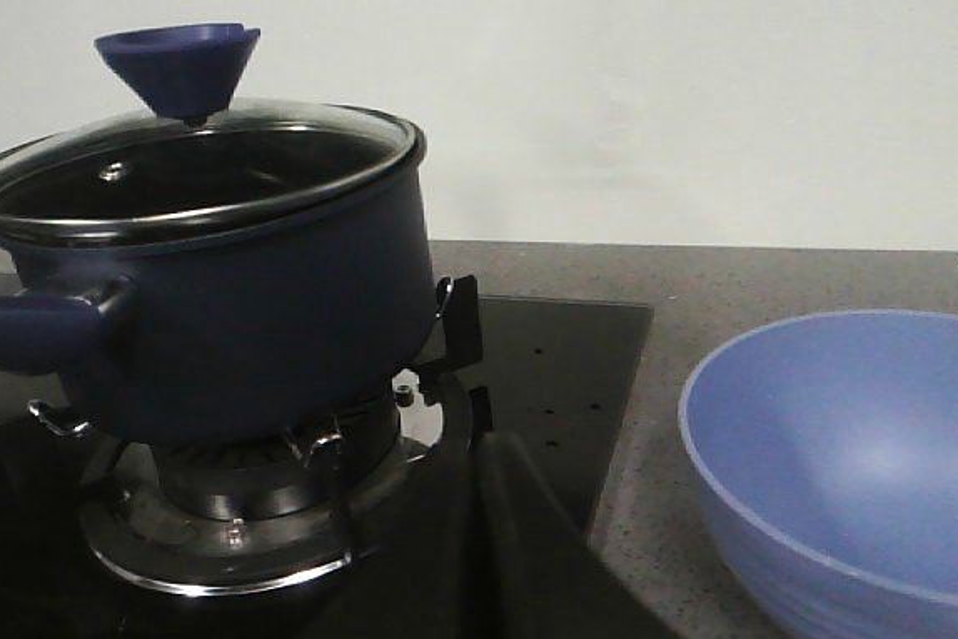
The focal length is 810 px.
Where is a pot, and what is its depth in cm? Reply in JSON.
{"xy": [224, 264], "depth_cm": 26.7}
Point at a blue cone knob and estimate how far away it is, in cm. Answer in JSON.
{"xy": [186, 69], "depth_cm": 30.2}
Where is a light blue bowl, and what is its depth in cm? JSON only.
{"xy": [847, 434], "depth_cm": 33.0}
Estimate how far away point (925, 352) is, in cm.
31.7
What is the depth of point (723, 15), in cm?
51.9
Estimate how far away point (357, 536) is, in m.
0.323
